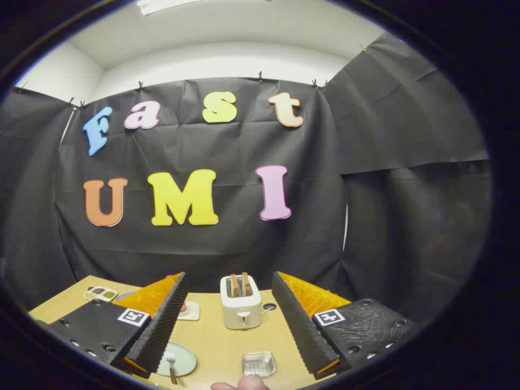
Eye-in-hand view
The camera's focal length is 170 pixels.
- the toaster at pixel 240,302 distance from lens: 42.4 centimetres
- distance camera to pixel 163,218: 75.2 centimetres
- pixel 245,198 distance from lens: 84.5 centimetres
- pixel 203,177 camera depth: 81.8 centimetres
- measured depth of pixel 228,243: 80.8 centimetres
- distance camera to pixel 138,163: 74.3 centimetres
